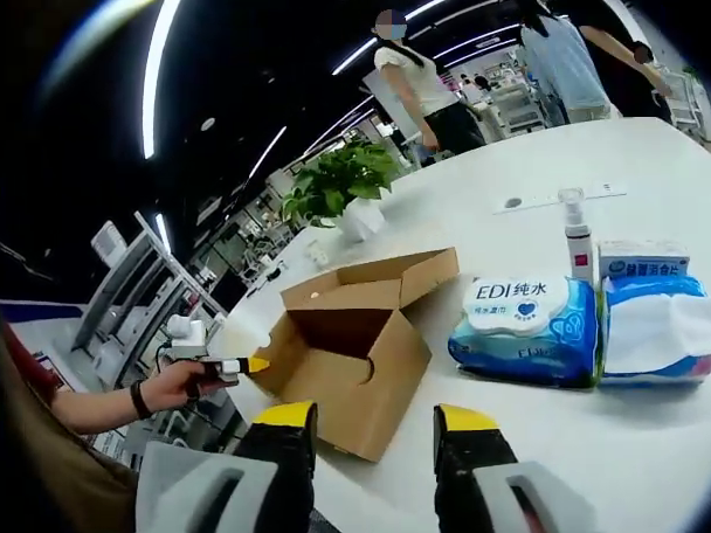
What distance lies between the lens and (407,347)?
0.818ft

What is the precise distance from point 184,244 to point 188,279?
374.2 cm

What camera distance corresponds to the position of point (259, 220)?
223.65 inches

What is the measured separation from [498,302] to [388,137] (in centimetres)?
582.2

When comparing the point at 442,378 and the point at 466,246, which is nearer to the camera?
the point at 442,378

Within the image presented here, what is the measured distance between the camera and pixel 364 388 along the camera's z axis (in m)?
0.209

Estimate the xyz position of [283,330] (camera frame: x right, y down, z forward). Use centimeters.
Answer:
(-14.0, 12.0, 45.1)

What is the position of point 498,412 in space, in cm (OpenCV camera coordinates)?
(13.2, 13.3, 17.0)

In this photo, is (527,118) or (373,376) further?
(527,118)

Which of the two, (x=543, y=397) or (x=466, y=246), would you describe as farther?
(x=466, y=246)

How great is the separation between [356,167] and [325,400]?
0.590 m

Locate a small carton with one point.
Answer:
[642,257]

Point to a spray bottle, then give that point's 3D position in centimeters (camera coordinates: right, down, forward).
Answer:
(574, 230), at (20.2, -4.1, 16.2)

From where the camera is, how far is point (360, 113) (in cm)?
511.8

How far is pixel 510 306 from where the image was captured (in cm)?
18.2

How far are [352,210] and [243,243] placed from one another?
17.942ft

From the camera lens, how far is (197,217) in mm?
4543

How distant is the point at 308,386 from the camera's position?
1.241 feet

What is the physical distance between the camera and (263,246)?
213.16 inches

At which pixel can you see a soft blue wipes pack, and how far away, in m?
(525, 330), 0.156 m
